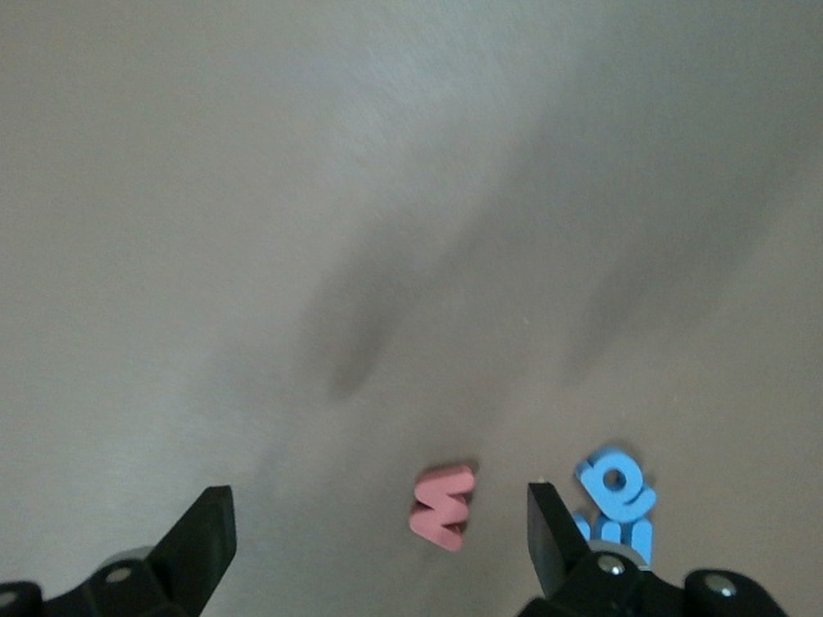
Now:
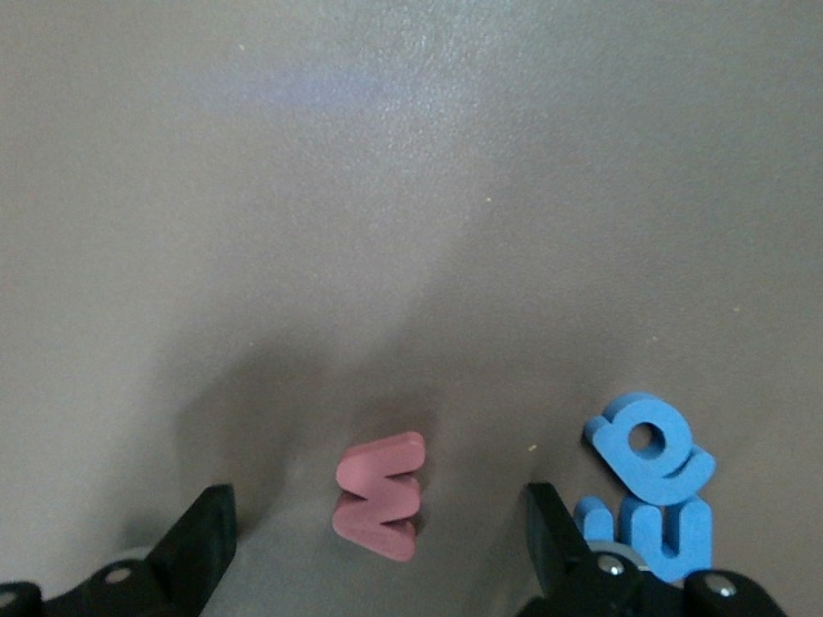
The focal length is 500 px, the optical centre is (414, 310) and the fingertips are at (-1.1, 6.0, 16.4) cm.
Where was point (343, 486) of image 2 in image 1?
[418, 499]
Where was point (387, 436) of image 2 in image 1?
[449, 468]
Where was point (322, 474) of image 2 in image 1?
[403, 491]
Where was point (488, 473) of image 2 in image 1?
[512, 496]
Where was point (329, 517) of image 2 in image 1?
[407, 519]
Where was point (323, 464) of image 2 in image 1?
[404, 484]
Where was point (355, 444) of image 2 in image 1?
[427, 472]
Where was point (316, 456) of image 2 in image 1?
[400, 479]
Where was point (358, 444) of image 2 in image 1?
[429, 472]
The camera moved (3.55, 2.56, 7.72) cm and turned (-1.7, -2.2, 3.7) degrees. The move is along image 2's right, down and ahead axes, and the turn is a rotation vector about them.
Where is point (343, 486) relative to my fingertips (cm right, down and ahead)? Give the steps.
Match in image 1: (418, 499)
Lens distortion: small
Without the rotation = (418, 499) rotated by (1.7, 2.2, -3.7) degrees = (449, 481)
Disparity in x = 449 - 343 = 106 px
Pixels from centre = 449 - 414 = 35 px
Depth = (focal length * move right - pixels from centre * move ahead) / disparity = (500 * 3.55 - 35 * 7.72) / 106 = (1775 - 270.2) / 106 = 1504.8 / 106 = 14.2 cm
Right of the camera = (x - centre x) * depth / focal length = (343 - 414) * 14.2 / 500 = -2.0 cm
Down from the camera = (y - centre y) * depth / focal length = (486 - 310) * 14.2 / 500 = 5.0 cm
From the fingertips = (right, down, depth) - fingertips = (-2.0, 5.0, 14.2) - (-1.1, 6.0, 16.4) = (-0.9, -1.0, -2.2) cm
Would the fingertips close on that exact spot? maybe
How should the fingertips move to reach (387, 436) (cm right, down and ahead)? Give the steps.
Match in image 1: (449, 468)
Lens distortion: small
Without the rotation = (449, 468) rotated by (1.7, 2.2, -3.7) degrees = (478, 449)
Disparity in x = 478 - 387 = 91 px
Pixels from centre = 478 - 414 = 64 px
Depth = (focal length * move right - pixels from centre * move ahead) / disparity = (500 * 3.55 - 64 * 7.72) / 91 = (1775 - 494.08) / 91 = 1280.92 / 91 = 14.1 cm
Right of the camera = (x - centre x) * depth / focal length = (387 - 414) * 14.1 / 500 = -0.8 cm
Down from the camera = (y - centre y) * depth / focal length = (436 - 310) * 14.1 / 500 = 3.6 cm
From the fingertips = (right, down, depth) - fingertips = (-0.8, 3.6, 14.1) - (-1.1, 6.0, 16.4) = (0.3, -2.4, -2.3) cm
Would the fingertips close on that exact spot? no
